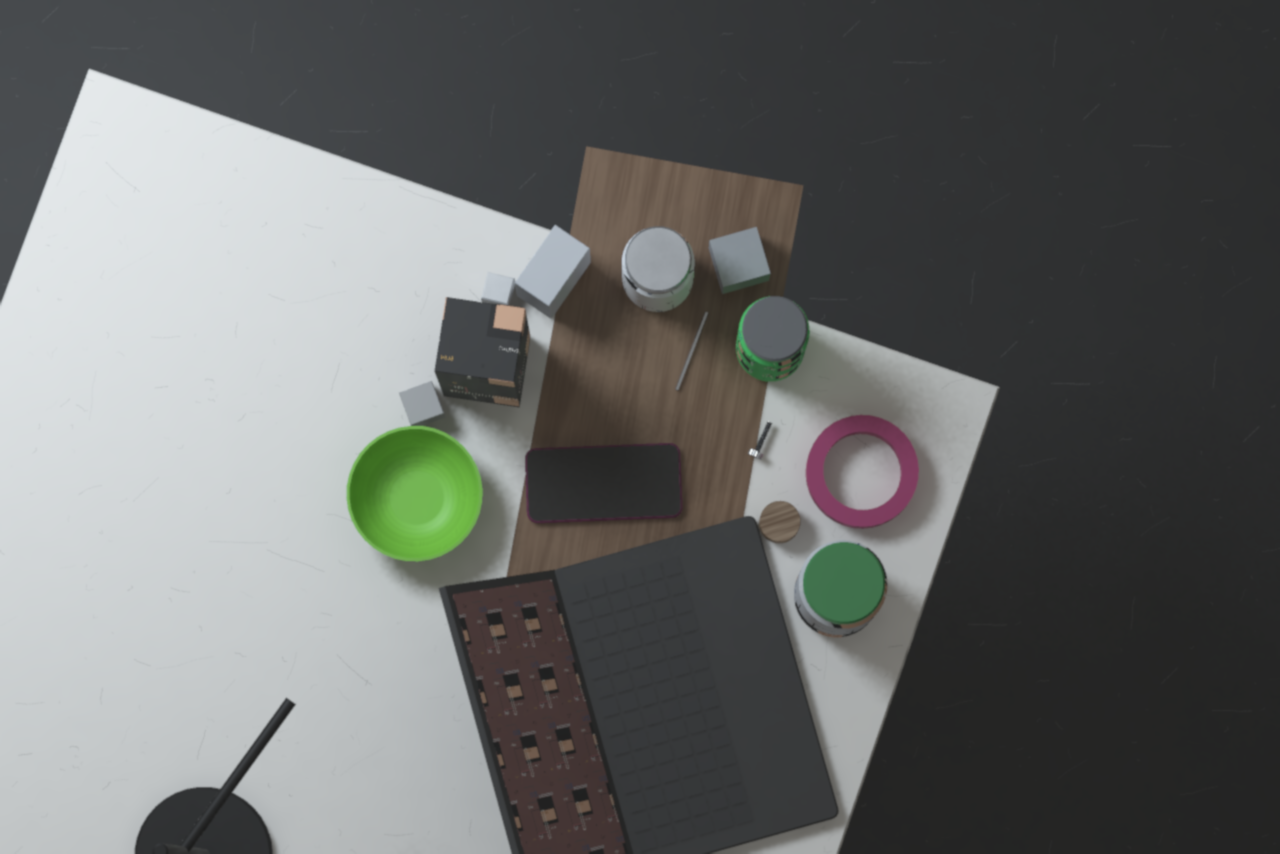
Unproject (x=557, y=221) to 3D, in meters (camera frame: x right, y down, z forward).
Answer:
(-0.096, -0.238, 4.757)

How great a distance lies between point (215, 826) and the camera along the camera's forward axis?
3.93m

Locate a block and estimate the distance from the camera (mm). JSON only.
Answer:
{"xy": [422, 404], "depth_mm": 3957}

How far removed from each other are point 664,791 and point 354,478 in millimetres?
422

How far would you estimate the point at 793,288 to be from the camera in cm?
474.8

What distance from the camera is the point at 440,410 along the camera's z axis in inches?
155.74

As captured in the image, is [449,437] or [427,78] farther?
[427,78]

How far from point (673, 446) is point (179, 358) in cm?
48.8

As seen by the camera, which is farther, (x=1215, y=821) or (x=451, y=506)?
(x=1215, y=821)

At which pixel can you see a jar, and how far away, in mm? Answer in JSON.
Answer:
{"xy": [772, 338], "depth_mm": 3857}

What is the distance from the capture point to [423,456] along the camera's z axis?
397.6 cm

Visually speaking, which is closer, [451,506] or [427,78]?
[451,506]

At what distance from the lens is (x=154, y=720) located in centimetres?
395.5

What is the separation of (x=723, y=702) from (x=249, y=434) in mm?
528

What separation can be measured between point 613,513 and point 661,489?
5.2 cm

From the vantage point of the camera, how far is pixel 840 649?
3.96 m

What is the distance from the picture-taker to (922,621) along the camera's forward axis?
4704 mm

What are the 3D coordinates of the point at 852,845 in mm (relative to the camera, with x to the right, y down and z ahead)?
(242, 476, 4675)

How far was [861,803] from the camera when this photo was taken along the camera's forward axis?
184.25 inches
